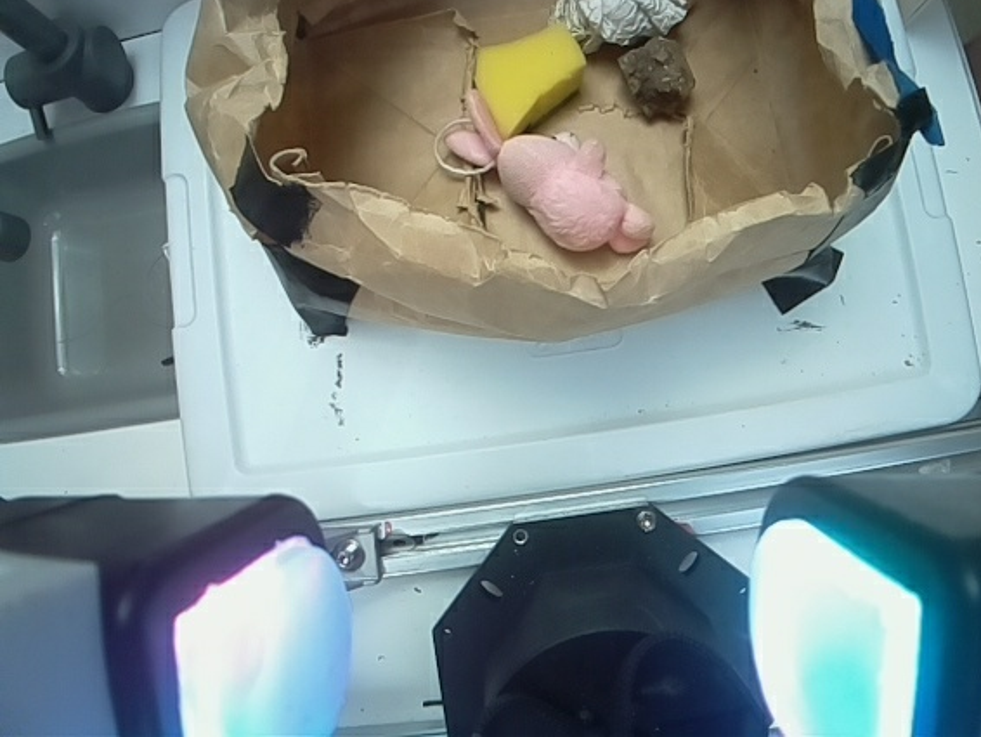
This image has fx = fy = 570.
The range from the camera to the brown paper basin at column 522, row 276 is 16.1 centimeters.
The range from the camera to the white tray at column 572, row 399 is 28.5 centimeters.
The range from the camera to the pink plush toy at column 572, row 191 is 24.9 centimeters.
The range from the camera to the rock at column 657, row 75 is 26.7 centimeters.
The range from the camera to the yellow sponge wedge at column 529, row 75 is 26.8 centimeters.
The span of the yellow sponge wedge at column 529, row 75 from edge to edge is 5.4 centimeters.
